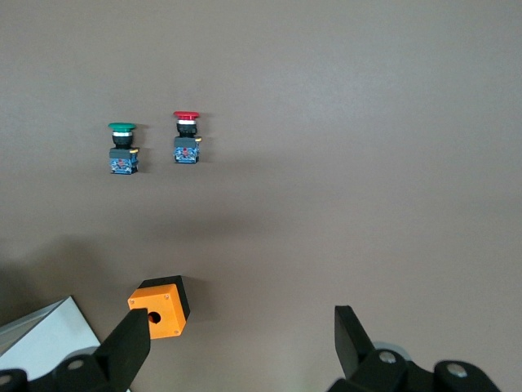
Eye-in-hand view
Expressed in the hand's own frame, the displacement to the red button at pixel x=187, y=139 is 99 millimeters left, 110 millimeters up and 330 millimeters forward.
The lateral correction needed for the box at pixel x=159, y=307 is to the left.
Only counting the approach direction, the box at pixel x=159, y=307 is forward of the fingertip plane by 325 millimeters.
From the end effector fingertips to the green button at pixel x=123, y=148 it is 408 millimeters.
